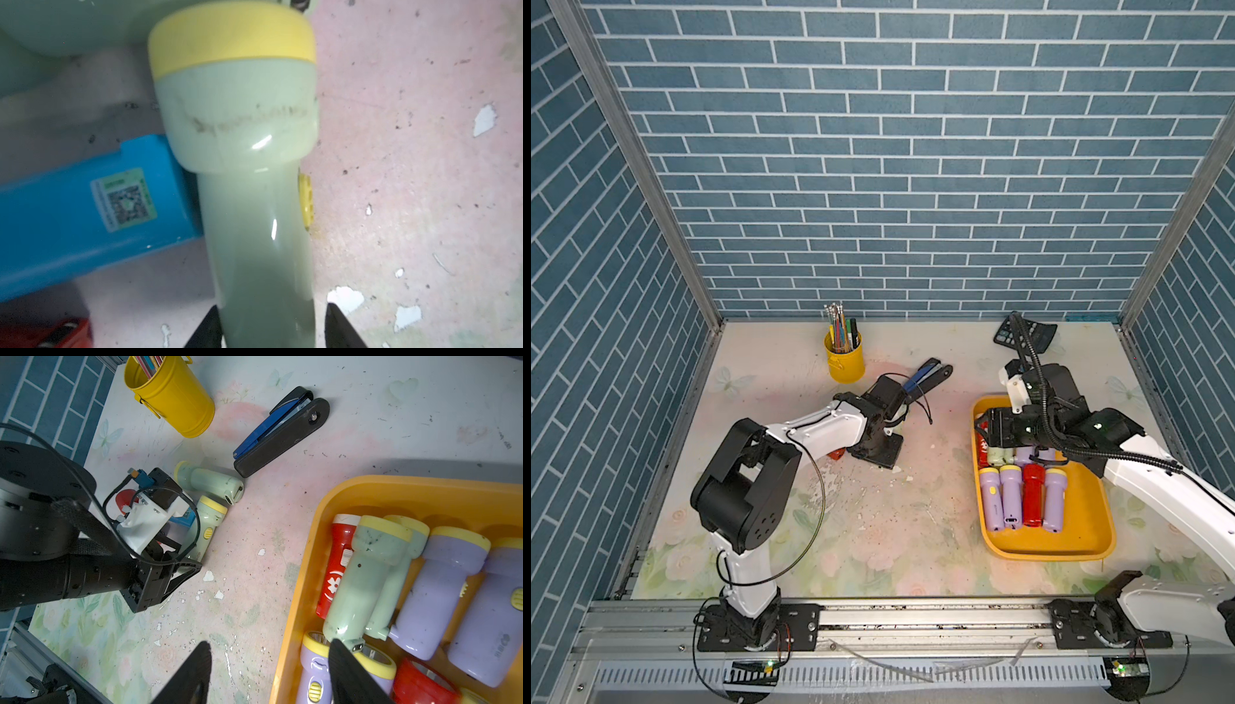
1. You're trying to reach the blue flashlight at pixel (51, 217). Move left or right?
left
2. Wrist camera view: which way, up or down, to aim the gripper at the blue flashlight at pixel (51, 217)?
up
